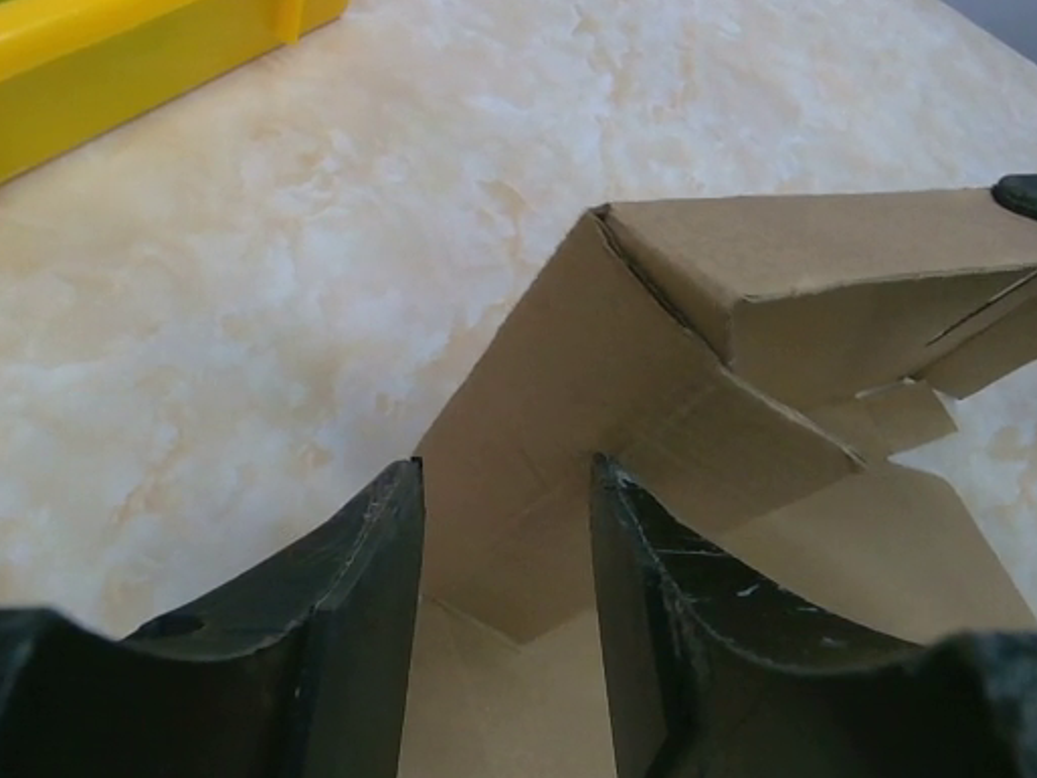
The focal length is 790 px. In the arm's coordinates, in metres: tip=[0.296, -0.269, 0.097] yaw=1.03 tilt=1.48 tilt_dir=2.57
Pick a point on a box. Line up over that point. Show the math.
Box: at (680, 310)
Going straight down, the gripper lands at: (412, 612)
Gap right in the image ≈ 0.013 m
Gap up in the image ≈ 0.006 m
Image right, in the arm's axes = (cos(yaw), sin(yaw)) = (cos(1.03), sin(1.03)) = (0.515, 0.857)
Image up, in the arm's axes = (-sin(yaw), cos(yaw)) = (-0.857, 0.515)
Move = gap right * image right + gap up * image up = 0.013 * (0.515, 0.857) + 0.006 * (-0.857, 0.515) = (0.002, 0.014) m
Target = tip + move = (0.296, -0.269) + (0.002, 0.014) = (0.298, -0.255) m
Length of the move = sqrt(0.002^2 + 0.014^2) = 0.014 m
Already lined up (within 0.02 m)? 0.014 < 0.02, so yes
